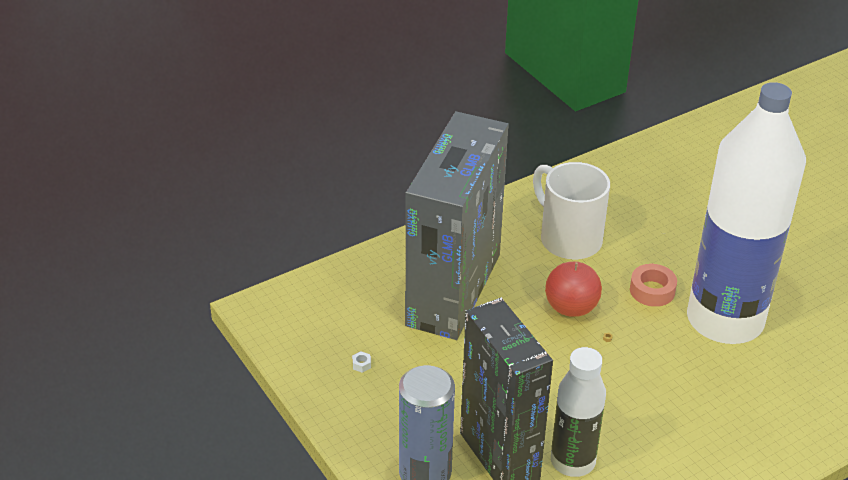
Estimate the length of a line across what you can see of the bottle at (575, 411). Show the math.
Actual size ≈ 4.4 cm
Edge pixels: (556, 409), (602, 414)
Apparent size = √((602 - 556)² + (414 - 409)²) = 46 px
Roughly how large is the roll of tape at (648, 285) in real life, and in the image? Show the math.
Actual size ≈ 5.3 cm
Edge pixels: (630, 285), (676, 285)
Apparent size = 676 - 630 = 46 px
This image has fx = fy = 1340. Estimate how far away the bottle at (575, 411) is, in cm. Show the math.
Distance from the camera = focal length · actual size / apparent size = 1340 · 4.4 / 46 = 128.2 cm
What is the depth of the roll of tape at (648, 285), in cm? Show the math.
Distance from the camera = focal length · actual size / apparent size = 1340 · 5.3 / 46 = 154.4 cm
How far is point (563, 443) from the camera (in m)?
1.329
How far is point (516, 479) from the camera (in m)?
1.322
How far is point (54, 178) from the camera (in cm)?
278.2
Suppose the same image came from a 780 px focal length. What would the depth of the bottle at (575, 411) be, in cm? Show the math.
Distance from the camera = focal length · actual size / apparent size = 780 · 4.4 / 46 = 74.6 cm
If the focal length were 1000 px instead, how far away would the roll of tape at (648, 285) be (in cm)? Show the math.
Distance from the camera = focal length · actual size / apparent size = 1000 · 5.3 / 46 = 115.2 cm
